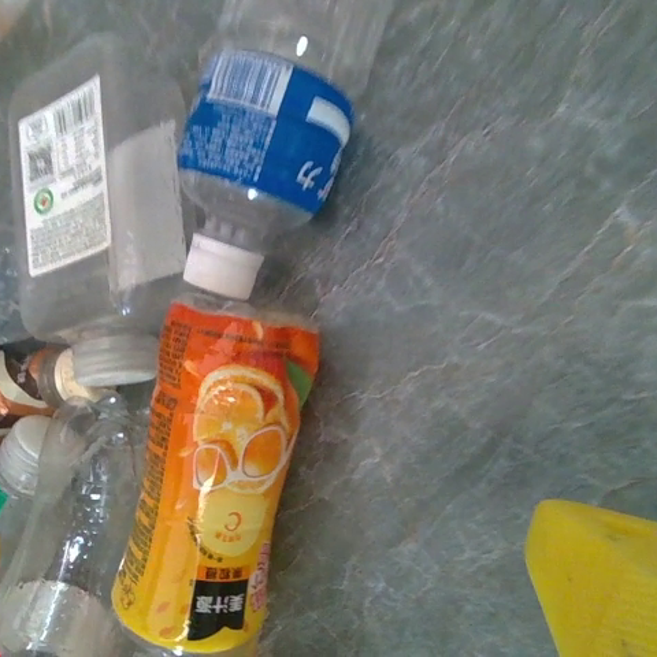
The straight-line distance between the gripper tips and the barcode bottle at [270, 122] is 14 centimeters.
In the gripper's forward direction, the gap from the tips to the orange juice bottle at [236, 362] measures 9 centimeters.
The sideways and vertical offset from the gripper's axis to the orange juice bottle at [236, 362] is 1 centimeter left and 2 centimeters down.
